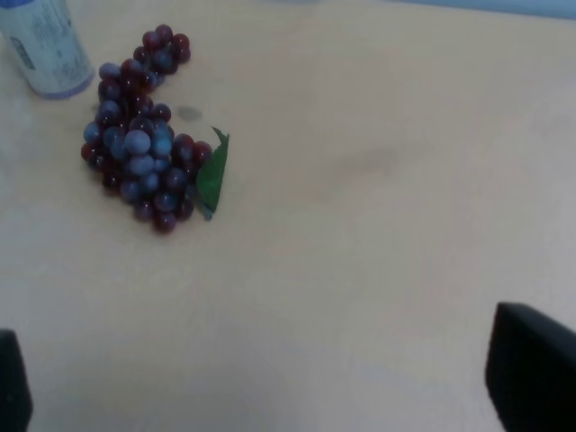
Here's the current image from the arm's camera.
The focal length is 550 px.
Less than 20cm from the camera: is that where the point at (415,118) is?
No.
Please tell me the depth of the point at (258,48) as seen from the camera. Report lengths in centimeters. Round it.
Maybe 58cm.
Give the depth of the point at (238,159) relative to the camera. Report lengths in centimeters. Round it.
Roughly 49cm.
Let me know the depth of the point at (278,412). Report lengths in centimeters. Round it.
It's 36cm away.
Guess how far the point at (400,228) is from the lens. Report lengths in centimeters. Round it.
44cm, roughly.
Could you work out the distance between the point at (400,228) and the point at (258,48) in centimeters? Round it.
It's about 26cm.
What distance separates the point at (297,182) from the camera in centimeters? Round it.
Depth: 47cm.
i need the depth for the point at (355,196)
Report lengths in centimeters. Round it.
Roughly 46cm.
